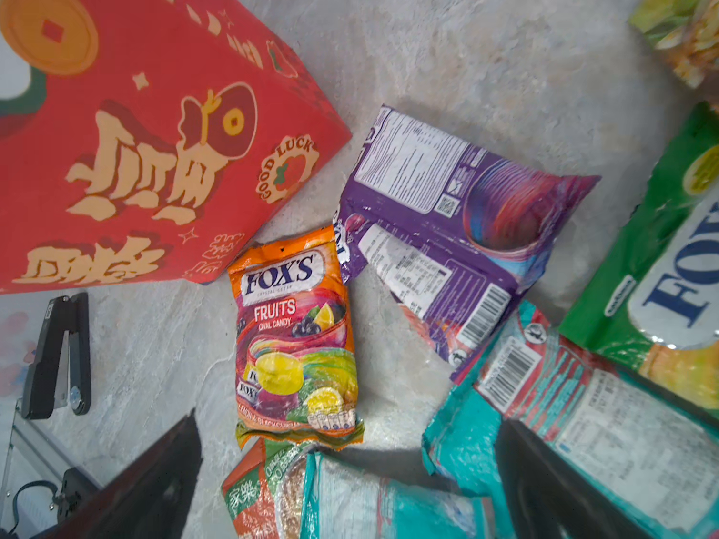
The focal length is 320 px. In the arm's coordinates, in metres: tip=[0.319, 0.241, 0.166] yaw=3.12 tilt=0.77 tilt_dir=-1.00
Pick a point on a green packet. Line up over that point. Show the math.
Green packet: at (703, 303)
Going straight down, the gripper lands at: (448, 358)
Error right in the picture ≈ 0.123 m
Error up in the picture ≈ 0.036 m
Picture right, in the arm's axes = (cos(yaw), sin(yaw)) = (cos(3.12), sin(3.12)) = (-1.000, 0.022)
Picture up, in the arm's axes = (-sin(yaw), cos(yaw)) = (-0.022, -1.000)
Move = error right × picture right + error up × picture up = 0.123 × (-1.000, 0.022) + 0.036 × (-0.022, -1.000) = (-0.124, -0.033) m
Target = tip + move = (0.319, 0.241) + (-0.124, -0.033) = (0.195, 0.208) m
Distance to move = √((-0.124)² + (-0.033)²) = 0.128 m
Lined up before the move (within 0.02 m)? 0.128 ≥ 0.02, so no
